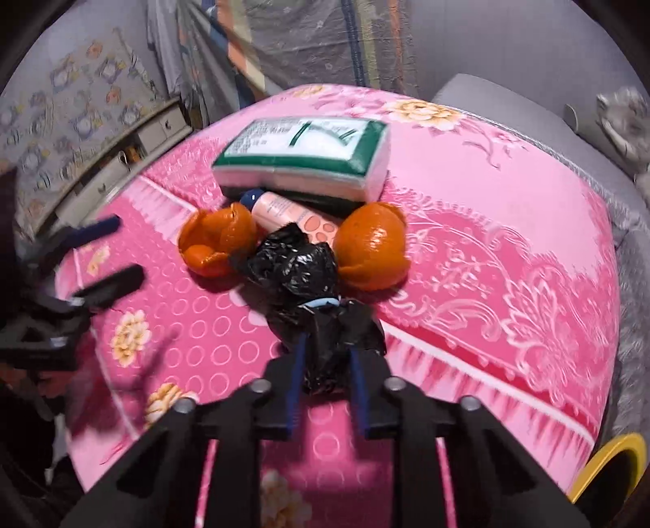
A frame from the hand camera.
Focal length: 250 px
I want to know how far the spot at (321, 327) is from the camera. Answer in mm. Roughly is fine. Tell me briefly.
Answer: Looks like 117 mm.
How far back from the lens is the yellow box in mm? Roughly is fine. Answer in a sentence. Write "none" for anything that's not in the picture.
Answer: none
Need to know the nearer one: the spot at (157, 448) or the spot at (121, 257). Tell me briefly.
Answer: Looks like the spot at (157, 448).
Where in the image do you see the blue cap, and how far from the camera (in mm)? Write "none" for anything that's not in the picture.
Answer: (251, 198), 201 mm
Which of the crumpled black plastic bag and the spot at (454, 238) is the camera farther from? Answer in a sentence. Write "none" for anything that's not in the picture.
Answer: That would be the spot at (454, 238).
